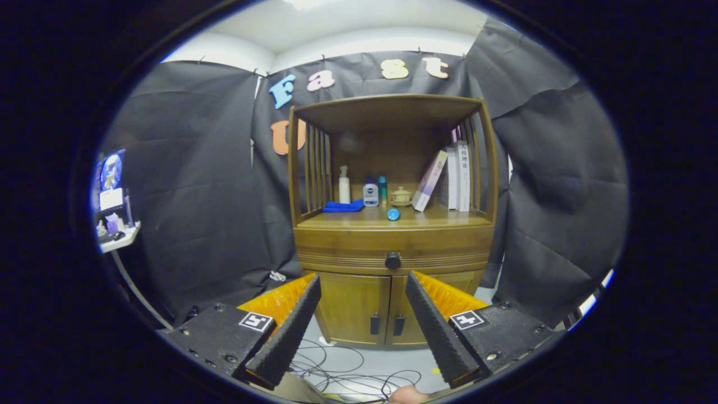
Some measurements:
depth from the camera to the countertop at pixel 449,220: 46.1 cm
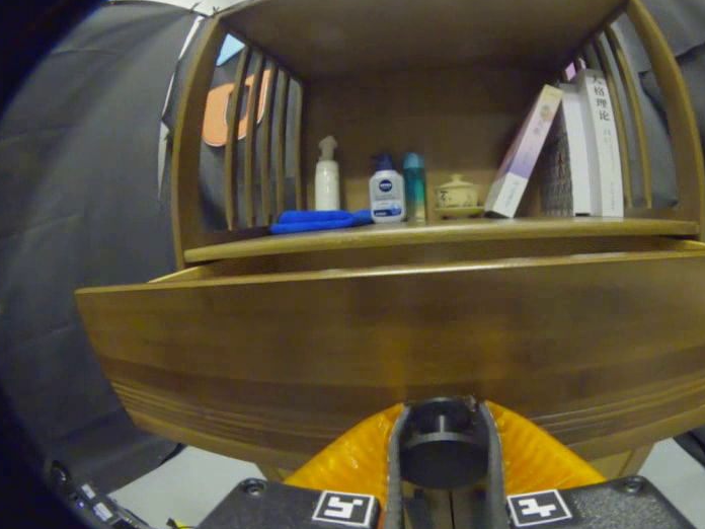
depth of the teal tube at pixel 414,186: 55.7 cm
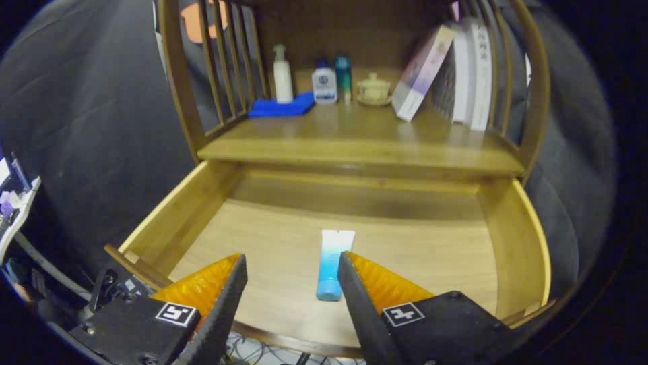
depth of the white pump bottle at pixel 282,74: 48.7 cm
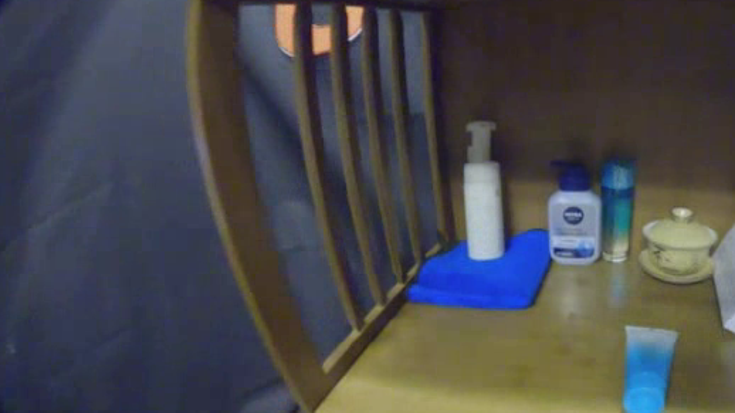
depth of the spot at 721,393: 22.2 cm
